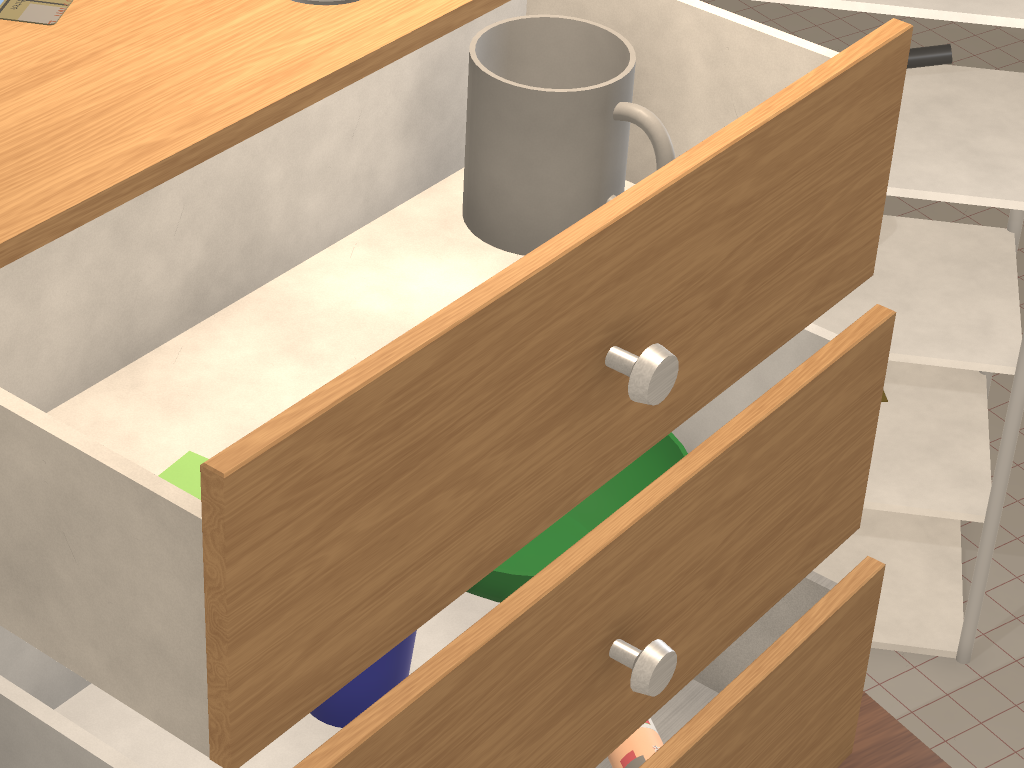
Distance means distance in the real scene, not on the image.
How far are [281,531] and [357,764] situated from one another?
0.13m

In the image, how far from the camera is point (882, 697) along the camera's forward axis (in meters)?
2.76

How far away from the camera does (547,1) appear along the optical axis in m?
1.31

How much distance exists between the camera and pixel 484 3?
115.9 centimetres

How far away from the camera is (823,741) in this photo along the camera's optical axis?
54.53 inches

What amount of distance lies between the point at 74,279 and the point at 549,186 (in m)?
0.26

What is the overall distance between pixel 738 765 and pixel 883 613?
161.9 cm

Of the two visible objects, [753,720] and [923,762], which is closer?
[753,720]

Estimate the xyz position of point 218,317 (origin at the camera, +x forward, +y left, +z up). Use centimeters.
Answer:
(120.1, 14.8, 3.4)

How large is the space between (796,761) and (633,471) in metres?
0.19

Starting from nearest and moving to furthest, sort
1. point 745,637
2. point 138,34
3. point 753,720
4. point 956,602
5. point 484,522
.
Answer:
1. point 484,522
2. point 138,34
3. point 753,720
4. point 745,637
5. point 956,602

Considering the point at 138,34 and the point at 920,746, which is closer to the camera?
the point at 138,34

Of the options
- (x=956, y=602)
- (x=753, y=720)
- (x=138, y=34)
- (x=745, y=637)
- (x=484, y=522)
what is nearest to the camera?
(x=484, y=522)

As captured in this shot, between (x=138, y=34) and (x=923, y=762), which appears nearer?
(x=138, y=34)

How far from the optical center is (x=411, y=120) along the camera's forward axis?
4.188 feet

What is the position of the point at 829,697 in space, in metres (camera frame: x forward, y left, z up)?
(1.363, -0.182, -0.179)

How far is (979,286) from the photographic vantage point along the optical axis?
2.72m

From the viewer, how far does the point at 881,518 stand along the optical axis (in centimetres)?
302.4

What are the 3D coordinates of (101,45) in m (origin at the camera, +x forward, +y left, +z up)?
(1.093, 0.188, 0.155)

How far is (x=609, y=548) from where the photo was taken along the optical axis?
3.600 ft

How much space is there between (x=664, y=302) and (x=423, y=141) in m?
0.26

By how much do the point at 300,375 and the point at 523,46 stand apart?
0.24m

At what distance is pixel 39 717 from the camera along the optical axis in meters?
1.02
